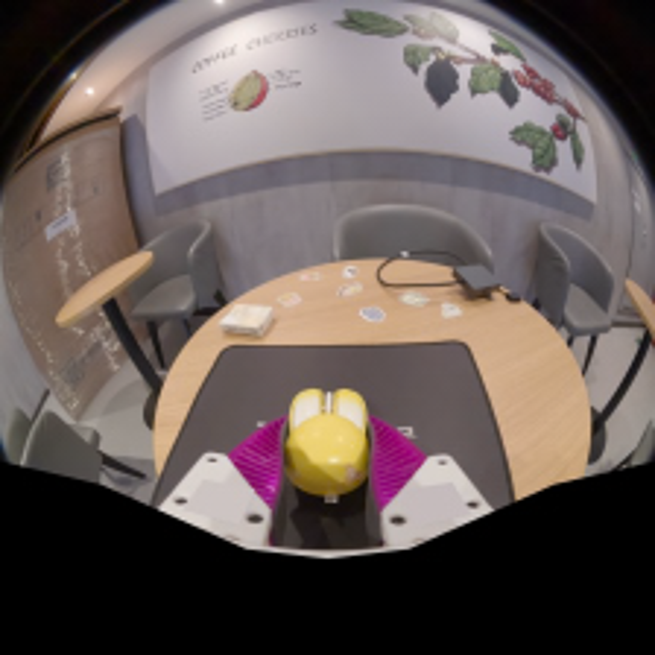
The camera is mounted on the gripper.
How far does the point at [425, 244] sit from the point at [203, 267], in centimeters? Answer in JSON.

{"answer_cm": 113.5}

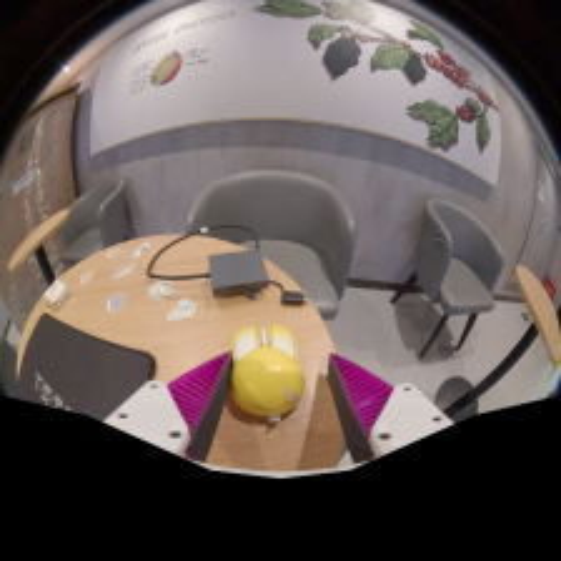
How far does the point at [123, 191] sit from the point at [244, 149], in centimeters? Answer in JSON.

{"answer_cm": 86.1}

